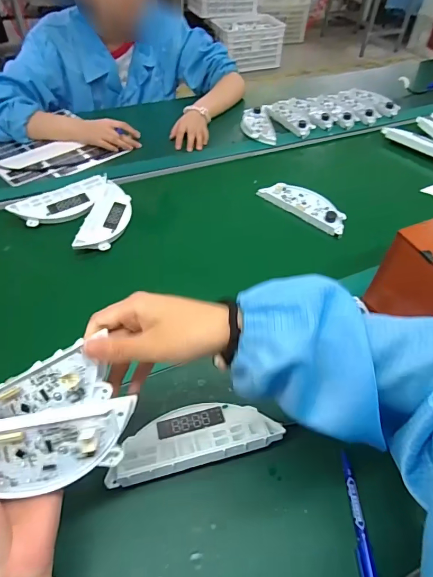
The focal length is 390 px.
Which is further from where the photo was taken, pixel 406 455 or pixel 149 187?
pixel 149 187

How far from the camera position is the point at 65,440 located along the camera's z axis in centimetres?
30.1

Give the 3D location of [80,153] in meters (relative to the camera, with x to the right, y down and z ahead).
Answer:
(-0.300, -0.297, 0.854)

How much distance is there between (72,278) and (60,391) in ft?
1.572

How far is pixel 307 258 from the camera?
2.377ft

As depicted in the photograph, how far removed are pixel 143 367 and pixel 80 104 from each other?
90.0 centimetres

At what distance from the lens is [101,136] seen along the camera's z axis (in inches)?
33.86

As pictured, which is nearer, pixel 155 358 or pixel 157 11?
pixel 155 358

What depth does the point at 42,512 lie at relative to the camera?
307mm

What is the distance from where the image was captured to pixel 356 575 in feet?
1.209

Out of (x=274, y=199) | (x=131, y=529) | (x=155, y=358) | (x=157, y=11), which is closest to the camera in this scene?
(x=155, y=358)

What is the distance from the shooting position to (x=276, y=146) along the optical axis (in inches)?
35.20

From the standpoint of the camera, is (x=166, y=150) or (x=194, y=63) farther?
(x=194, y=63)

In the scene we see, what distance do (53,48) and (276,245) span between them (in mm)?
725

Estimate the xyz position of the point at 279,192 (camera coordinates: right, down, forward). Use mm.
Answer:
(124, -190, 764)

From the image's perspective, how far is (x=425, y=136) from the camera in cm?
95.3

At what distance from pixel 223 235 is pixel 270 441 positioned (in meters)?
0.448

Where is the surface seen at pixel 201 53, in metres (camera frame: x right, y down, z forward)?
(-0.040, -0.615, 1.013)

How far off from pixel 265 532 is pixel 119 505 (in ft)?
0.489

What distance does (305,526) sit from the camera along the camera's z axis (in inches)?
15.54

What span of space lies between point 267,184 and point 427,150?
0.409 metres

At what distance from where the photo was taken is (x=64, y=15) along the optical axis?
0.924 metres

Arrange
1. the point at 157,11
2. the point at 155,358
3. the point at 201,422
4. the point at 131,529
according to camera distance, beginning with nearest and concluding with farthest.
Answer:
1. the point at 155,358
2. the point at 131,529
3. the point at 201,422
4. the point at 157,11
